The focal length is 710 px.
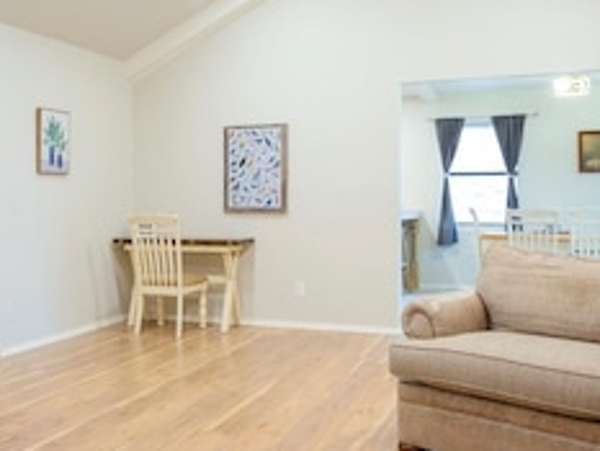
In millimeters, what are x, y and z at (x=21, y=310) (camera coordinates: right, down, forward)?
(-2095, 633, 5070)

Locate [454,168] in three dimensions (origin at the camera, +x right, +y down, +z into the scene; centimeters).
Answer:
(174, -69, 893)

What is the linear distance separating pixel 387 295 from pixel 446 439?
3017 mm

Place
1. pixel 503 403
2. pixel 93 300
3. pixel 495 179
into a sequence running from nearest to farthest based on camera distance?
pixel 503 403
pixel 93 300
pixel 495 179

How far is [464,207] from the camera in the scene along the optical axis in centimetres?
893

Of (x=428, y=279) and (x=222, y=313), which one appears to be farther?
(x=428, y=279)

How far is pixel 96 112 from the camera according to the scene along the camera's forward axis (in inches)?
238

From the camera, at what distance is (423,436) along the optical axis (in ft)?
10.2

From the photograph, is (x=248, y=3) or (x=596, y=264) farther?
(x=248, y=3)

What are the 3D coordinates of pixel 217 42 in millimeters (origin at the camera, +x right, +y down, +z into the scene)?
(-780, -1651, 6358)

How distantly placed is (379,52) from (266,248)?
1.89m

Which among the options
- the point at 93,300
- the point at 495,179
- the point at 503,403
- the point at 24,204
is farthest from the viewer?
the point at 495,179

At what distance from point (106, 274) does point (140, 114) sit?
1556 mm

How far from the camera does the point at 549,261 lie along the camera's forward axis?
140 inches

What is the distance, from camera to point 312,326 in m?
6.20

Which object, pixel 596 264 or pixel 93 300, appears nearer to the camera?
pixel 596 264

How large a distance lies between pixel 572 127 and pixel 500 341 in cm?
604

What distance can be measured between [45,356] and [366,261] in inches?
106

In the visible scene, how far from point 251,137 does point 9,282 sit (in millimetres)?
2438

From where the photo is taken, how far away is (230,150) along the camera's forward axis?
6315 millimetres

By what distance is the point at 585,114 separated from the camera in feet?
28.1

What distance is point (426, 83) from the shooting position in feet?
19.5

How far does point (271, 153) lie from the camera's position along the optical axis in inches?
245
